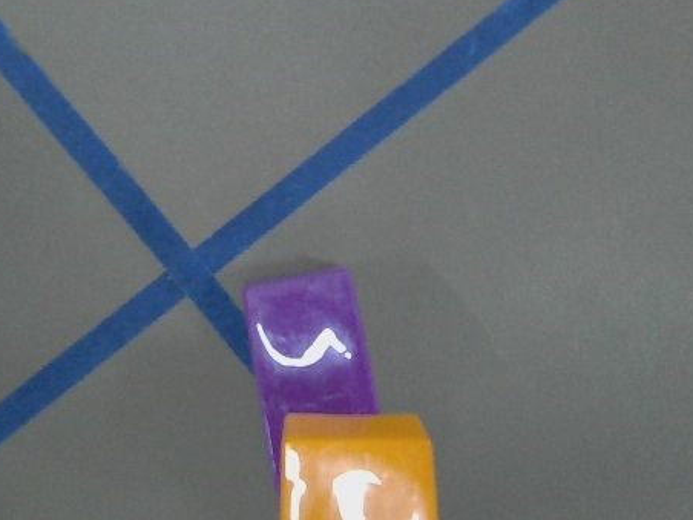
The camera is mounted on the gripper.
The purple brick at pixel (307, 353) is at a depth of 0.191 meters.
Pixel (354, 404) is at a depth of 0.190 meters.
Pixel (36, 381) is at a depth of 0.209 meters.
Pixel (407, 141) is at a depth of 0.216 meters.
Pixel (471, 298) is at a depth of 0.222 meters.
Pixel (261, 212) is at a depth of 0.213 meters.
